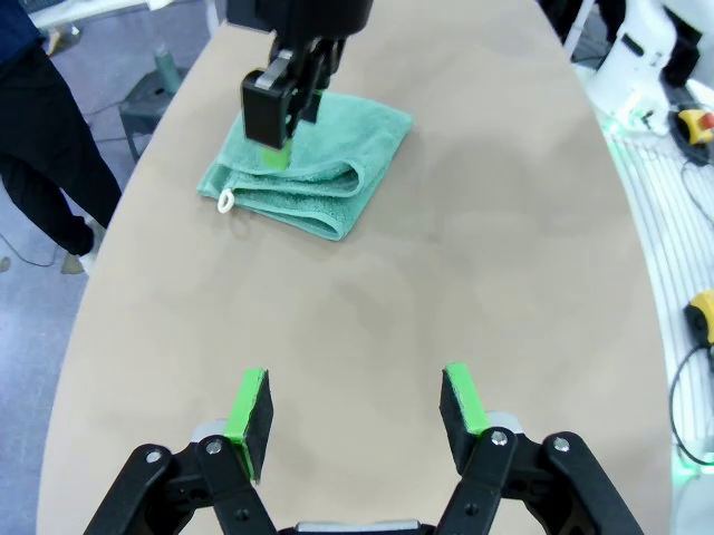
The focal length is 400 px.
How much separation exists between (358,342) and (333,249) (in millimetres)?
93

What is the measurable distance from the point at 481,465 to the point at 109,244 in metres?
0.415

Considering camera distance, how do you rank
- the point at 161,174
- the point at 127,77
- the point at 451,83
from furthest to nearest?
the point at 127,77, the point at 451,83, the point at 161,174

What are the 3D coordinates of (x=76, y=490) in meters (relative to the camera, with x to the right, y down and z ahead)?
(-0.248, 0.192, 0.260)

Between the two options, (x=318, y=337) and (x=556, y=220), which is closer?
(x=318, y=337)

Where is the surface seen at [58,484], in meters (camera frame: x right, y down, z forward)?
(-0.270, 0.191, 0.260)

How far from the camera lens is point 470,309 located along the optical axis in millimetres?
350

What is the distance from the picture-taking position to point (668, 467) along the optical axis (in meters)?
0.276

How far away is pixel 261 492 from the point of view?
0.908ft

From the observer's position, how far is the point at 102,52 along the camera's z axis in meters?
2.049

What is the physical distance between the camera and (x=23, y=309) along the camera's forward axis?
1.251 meters

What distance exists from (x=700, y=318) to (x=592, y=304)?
32.7 centimetres

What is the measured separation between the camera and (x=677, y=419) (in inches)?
16.66

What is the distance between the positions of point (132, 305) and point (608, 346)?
0.458 metres

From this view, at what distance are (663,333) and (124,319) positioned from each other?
0.707m

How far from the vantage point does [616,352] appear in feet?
1.090

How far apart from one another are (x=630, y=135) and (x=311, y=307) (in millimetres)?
763

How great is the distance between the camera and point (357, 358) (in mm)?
328

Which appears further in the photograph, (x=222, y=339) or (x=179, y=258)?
(x=179, y=258)

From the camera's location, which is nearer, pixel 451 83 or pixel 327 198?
pixel 327 198

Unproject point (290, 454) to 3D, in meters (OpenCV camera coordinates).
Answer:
(-0.051, 0.140, 0.291)

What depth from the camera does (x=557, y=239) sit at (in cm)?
38.8

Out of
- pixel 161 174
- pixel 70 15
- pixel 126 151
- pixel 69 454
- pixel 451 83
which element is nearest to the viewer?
pixel 69 454
